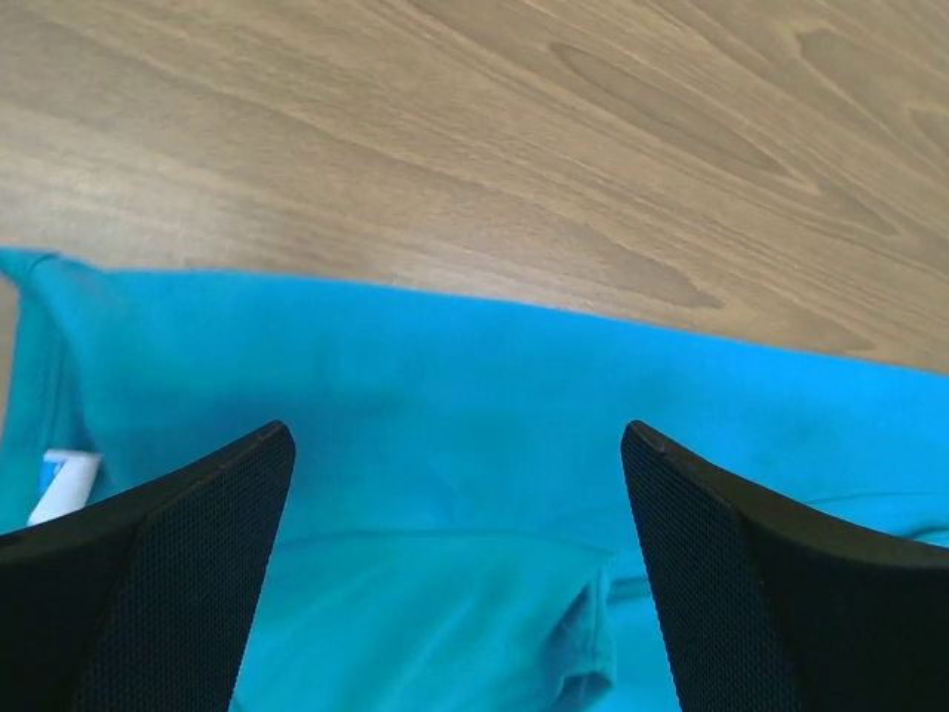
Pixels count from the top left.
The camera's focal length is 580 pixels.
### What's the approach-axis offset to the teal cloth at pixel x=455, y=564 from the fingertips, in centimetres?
0.9 cm

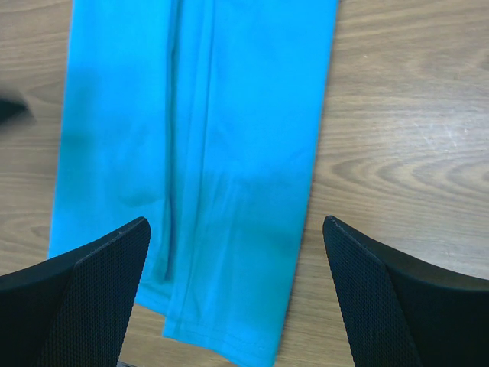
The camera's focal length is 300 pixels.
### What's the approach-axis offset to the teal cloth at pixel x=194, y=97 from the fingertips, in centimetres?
12.2 cm

